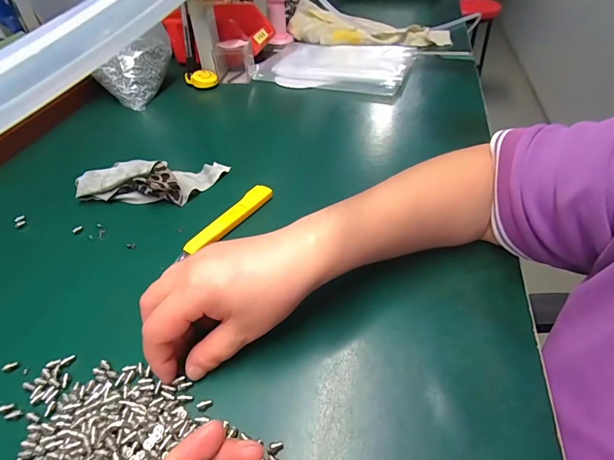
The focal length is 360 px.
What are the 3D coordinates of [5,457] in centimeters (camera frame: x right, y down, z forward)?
(-19.3, 14.5, 22.1)

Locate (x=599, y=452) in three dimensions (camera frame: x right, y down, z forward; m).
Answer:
(0.161, 0.123, 0.198)

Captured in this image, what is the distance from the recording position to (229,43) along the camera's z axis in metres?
0.624

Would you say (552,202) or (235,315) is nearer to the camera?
(235,315)

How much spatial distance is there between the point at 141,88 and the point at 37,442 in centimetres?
52.8

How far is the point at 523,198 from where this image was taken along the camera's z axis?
27.2cm

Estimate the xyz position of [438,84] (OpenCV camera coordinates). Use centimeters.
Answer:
(21.0, -23.2, 59.7)

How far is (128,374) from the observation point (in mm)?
251

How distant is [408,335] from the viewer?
26.9 cm

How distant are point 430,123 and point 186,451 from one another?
480mm

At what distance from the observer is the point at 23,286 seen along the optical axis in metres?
0.326

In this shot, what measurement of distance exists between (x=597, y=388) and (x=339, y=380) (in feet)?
0.498

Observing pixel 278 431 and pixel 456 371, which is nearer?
pixel 278 431

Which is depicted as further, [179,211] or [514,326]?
[179,211]

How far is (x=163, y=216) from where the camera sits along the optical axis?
0.389 m

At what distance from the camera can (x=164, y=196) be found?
0.400 m

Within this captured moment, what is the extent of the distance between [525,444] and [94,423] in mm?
263

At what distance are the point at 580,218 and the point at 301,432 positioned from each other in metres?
0.227

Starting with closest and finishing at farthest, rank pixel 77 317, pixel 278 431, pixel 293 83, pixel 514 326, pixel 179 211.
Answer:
pixel 278 431 < pixel 514 326 < pixel 77 317 < pixel 179 211 < pixel 293 83

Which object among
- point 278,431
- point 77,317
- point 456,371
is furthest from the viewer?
point 77,317

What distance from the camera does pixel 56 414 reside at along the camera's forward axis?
0.232 metres

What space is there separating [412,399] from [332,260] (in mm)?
104

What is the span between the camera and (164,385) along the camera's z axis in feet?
0.798
